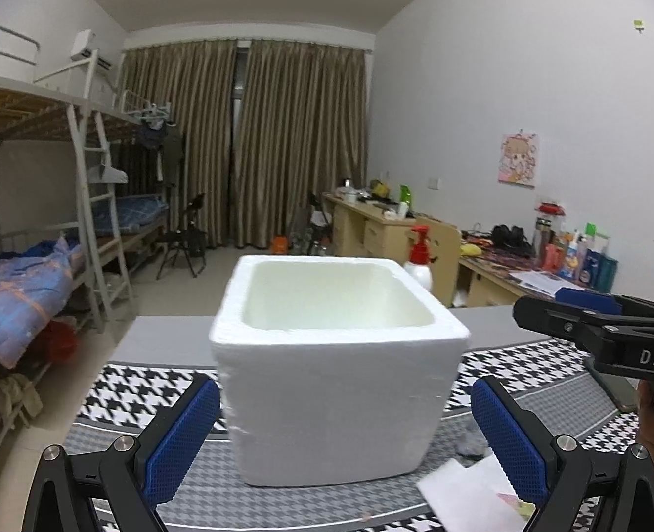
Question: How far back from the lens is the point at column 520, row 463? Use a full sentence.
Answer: The distance between the lens and the point at column 520, row 463 is 6.0 cm.

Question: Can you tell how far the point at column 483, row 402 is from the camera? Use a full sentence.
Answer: Relative to the camera, the point at column 483, row 402 sits at a depth of 9.0 cm.

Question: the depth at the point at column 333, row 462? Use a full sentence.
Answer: The image puts the point at column 333, row 462 at a depth of 21.2 cm.

